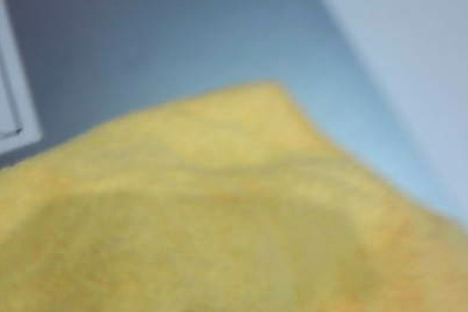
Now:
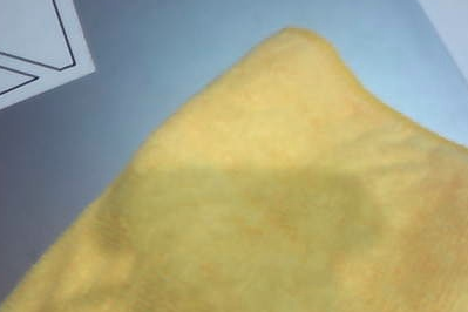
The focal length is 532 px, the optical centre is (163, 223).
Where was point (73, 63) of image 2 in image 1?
[18, 130]
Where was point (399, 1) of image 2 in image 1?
[354, 78]
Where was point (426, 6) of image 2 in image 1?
[382, 82]
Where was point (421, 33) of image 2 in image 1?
[377, 111]
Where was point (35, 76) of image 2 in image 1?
out of view
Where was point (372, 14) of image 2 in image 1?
[327, 91]
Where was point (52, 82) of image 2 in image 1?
out of view
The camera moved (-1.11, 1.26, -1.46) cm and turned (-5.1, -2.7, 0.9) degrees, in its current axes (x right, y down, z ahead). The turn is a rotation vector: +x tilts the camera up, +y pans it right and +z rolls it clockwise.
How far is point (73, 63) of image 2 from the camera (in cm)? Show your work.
Match in image 1: (18, 130)
Lens distortion: small
Corrected for the turn = (18, 130) rotated by (5.1, 2.7, -0.9) degrees = (40, 84)
Disparity in x = 40 − 73 = -33 px
Pixels from centre = 40 − 163 = -123 px
Depth = (focal length × move right − pixels from centre × move ahead) / disparity = (532 × (-1.11) − (-123) × (-1.46)) / (-33) = (-590.52 − 179.58) / (-33) = -770.1 / (-33) = 23.3 cm
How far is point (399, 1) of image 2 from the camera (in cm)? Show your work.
Match in image 1: (354, 78)
Lens distortion: small
Corrected for the turn = (354, 78) rotated by (5.1, 2.7, -0.9) degrees = (386, 19)
Disparity in y = 19 − 1 = 18 px
Pixels from centre = 19 − 223 = -204 px
Depth = (focal length × move down − pixels from centre × move ahead) / disparity = (532 × 1.26 − (-204) × (-1.46)) / 18 = (670.32 − 297.84) / 18 = 372.48 / 18 = 20.7 cm
